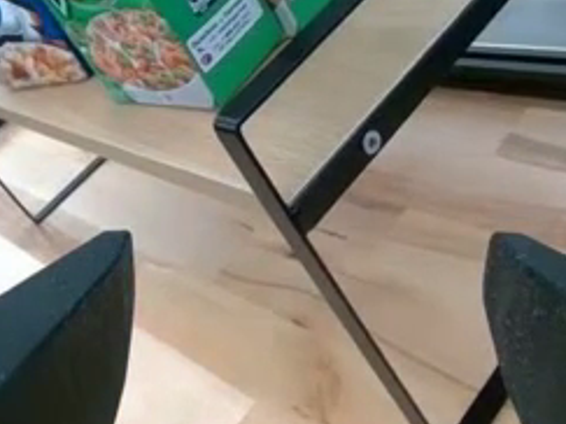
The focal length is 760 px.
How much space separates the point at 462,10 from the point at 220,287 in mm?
238

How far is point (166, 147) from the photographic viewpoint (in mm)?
273

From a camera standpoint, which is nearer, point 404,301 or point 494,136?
point 404,301

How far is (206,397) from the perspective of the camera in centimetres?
38.2

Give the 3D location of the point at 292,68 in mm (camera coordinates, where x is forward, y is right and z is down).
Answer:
(202, 2, -39)

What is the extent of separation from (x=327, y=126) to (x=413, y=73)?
3.7 centimetres

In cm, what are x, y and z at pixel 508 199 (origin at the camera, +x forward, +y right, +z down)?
(38.0, 11.1, -0.7)

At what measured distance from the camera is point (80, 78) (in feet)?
1.154

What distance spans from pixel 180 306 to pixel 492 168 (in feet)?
0.622

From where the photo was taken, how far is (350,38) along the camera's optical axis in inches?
10.34

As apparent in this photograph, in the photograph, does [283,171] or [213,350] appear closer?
[283,171]

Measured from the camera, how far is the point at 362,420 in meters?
0.332

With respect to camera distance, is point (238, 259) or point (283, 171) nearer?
point (283, 171)

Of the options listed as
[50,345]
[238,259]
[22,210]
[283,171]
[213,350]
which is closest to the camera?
[50,345]

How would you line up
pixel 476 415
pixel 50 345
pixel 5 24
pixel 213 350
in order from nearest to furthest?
pixel 50 345 < pixel 476 415 < pixel 5 24 < pixel 213 350

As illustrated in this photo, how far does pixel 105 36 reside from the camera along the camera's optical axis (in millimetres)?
279

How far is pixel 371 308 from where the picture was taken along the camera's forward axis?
1.222ft

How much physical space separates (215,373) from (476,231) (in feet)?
0.484

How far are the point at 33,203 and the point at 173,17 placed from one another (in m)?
0.408

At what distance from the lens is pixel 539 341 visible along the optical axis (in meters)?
0.093

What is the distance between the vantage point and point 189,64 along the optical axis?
26.0cm

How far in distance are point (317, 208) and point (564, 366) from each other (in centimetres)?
13.6

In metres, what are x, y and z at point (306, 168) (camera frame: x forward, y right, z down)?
(0.215, 0.006, -0.013)
